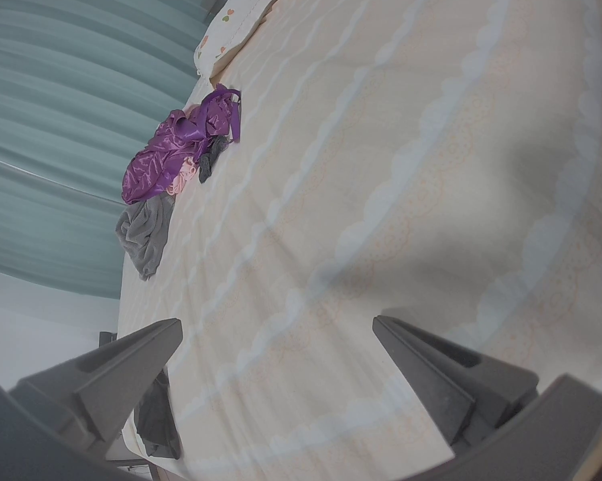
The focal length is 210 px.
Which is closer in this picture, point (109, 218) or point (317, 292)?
point (317, 292)

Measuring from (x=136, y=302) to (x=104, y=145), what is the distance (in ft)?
4.243

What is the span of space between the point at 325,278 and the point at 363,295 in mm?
27

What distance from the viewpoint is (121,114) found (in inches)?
36.64

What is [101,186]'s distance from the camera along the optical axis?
3.810 feet

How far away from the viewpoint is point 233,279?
200 mm

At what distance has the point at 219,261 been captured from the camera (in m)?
0.226

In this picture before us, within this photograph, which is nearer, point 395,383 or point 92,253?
point 395,383

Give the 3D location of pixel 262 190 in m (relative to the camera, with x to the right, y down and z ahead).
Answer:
(-0.037, -0.049, 0.197)

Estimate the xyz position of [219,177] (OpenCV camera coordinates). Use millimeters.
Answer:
(-116, -90, 275)

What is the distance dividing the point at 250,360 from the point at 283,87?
290mm

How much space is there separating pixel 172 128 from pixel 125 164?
55.50 inches

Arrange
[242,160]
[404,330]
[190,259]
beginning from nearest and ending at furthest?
[404,330], [242,160], [190,259]

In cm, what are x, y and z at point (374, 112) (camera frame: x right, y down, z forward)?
(5.3, -8.6, 12.5)

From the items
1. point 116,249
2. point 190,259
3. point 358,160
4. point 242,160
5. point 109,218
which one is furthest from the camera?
point 116,249

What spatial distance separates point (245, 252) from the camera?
195mm

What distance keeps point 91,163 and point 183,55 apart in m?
1.056

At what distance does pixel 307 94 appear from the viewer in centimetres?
17.8

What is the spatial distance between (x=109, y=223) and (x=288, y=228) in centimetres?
209.9

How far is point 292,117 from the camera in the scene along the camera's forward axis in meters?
0.187

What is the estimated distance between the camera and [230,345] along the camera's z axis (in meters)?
0.182

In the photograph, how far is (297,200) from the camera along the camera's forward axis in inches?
6.37
